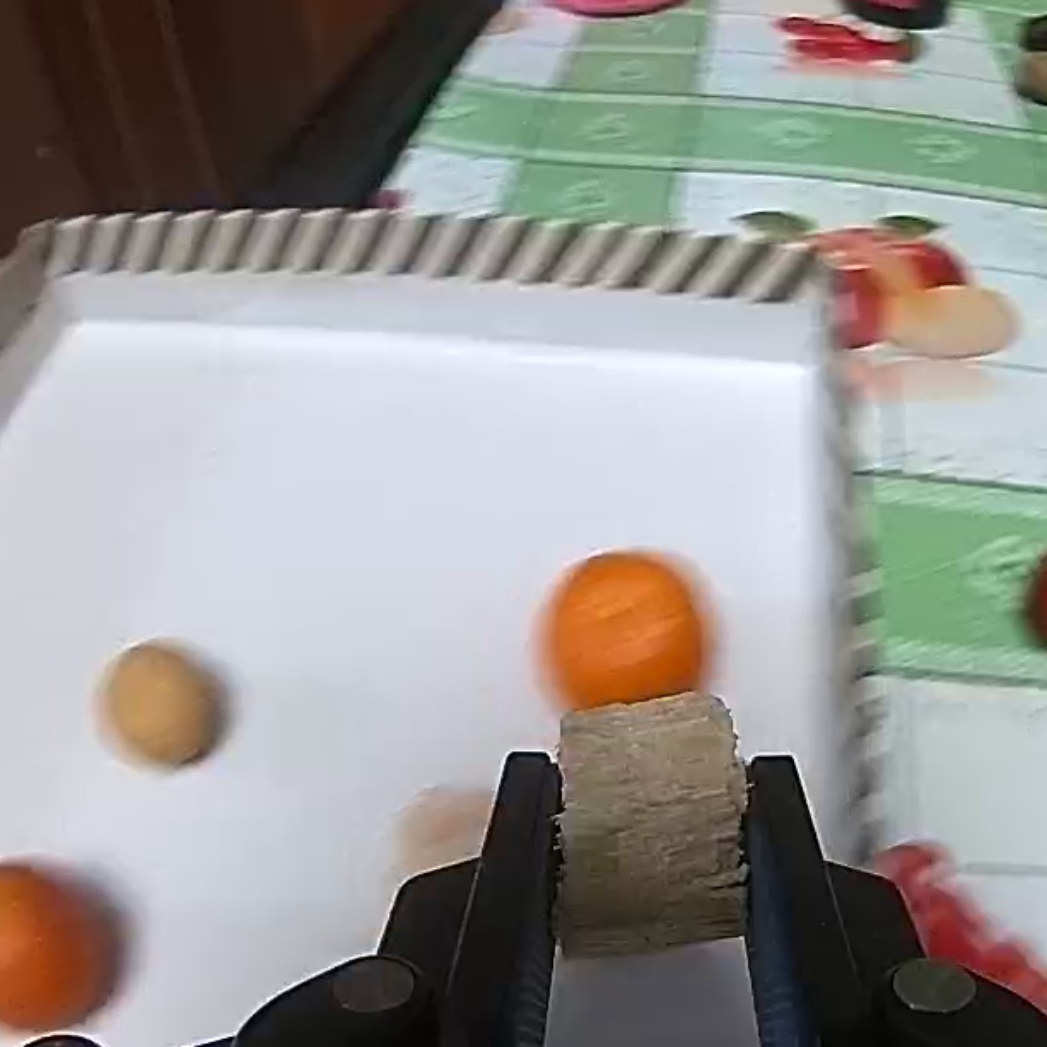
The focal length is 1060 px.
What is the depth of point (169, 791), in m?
0.190
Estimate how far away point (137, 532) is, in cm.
23.2
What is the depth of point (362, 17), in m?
1.251
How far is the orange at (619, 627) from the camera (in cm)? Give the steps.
Physical span ~ 3.2 cm
Edges: (538, 642), (709, 612)
Span in pixels = sqrt((709 - 538)**2 + (642 - 612)**2) = 174 px
Distance = focal length * physical span / span in pixels = 1060 * 3.2 / 174 = 19.5 cm
